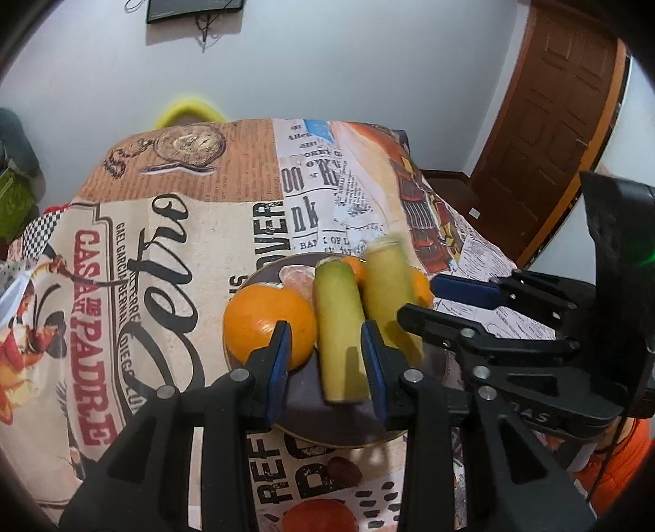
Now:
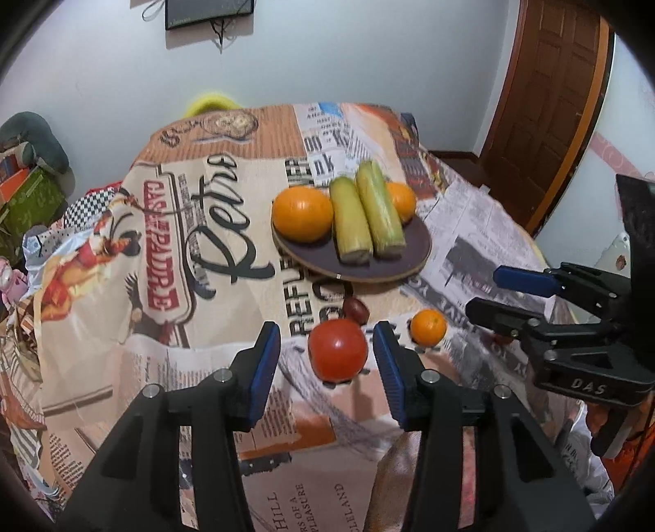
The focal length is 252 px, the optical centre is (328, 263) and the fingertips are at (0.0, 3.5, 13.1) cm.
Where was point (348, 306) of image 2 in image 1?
[334, 467]
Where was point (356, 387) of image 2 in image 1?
out of view
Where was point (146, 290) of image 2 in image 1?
[77, 419]
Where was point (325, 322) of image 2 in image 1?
[305, 500]
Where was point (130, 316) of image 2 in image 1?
[69, 447]
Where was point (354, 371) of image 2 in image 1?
out of view
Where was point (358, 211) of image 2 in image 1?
[357, 322]
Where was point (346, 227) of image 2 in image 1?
[336, 357]
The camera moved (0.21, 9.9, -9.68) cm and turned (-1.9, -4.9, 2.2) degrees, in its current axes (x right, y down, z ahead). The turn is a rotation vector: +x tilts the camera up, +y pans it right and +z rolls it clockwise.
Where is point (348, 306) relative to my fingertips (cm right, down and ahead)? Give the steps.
Match in image 1: (334, 467)
Lens distortion: too large to triangulate
Estimated depth ~ 22.9 cm
Right of the camera = (x - centre x) * depth / focal length = (348 - 328) * 22.9 / 252 = 1.8 cm
Down from the camera = (y - centre y) * depth / focal length = (306 - 263) * 22.9 / 252 = 3.9 cm
From the fingertips = (right, down, depth) - fingertips = (1.8, 3.9, 22.9) - (0.0, 3.5, 13.1) = (1.8, 0.4, 9.8) cm
Between the fingers? no
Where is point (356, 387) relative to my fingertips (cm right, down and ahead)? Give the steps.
Match in image 1: out of view, so can't triangulate
Estimated depth ~ 18.5 cm
Right of the camera ~ 2.3 cm
Down from the camera ~ 10.0 cm
From the fingertips = (right, down, depth) - fingertips = (2.3, 10.0, 18.5) - (0.0, 3.5, 13.1) = (2.3, 6.5, 5.4) cm
Between the fingers? no
